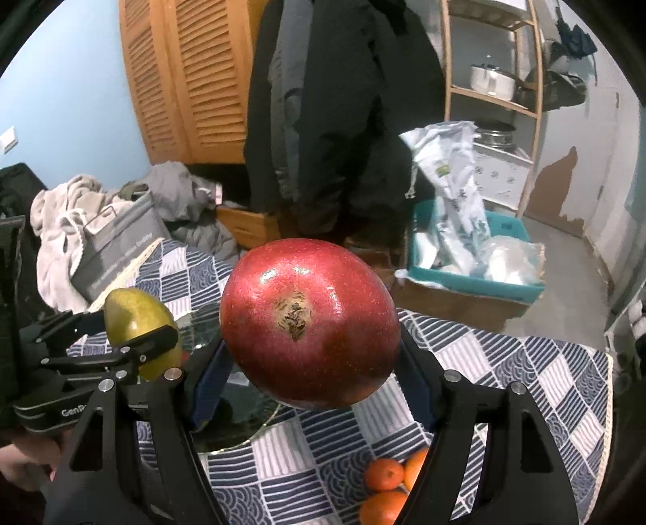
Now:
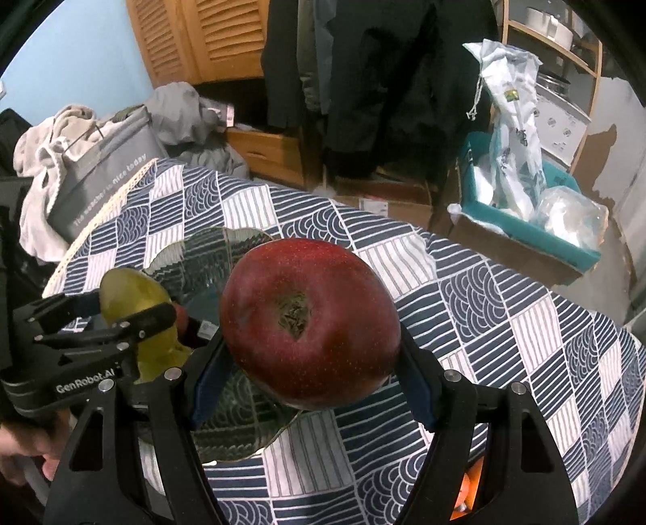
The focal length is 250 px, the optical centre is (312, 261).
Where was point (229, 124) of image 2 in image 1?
[218, 202]
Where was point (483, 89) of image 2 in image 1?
[418, 171]
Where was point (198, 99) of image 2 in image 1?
[191, 179]
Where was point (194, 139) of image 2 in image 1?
[189, 217]
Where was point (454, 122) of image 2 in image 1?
[400, 199]
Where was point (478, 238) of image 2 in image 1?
[422, 296]
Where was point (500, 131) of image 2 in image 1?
[436, 202]
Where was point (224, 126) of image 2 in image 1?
[213, 203]
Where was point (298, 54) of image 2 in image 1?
[272, 151]
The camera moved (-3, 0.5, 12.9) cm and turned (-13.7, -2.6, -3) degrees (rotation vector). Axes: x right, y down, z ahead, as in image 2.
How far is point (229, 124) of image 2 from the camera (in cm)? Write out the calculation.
In image 1: (218, 202)
Lens distortion: too large to triangulate
Estimated depth ≈ 78.8 cm
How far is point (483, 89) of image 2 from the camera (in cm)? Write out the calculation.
In image 1: (418, 171)
Lens distortion: too large to triangulate
Estimated depth ≈ 25.7 cm
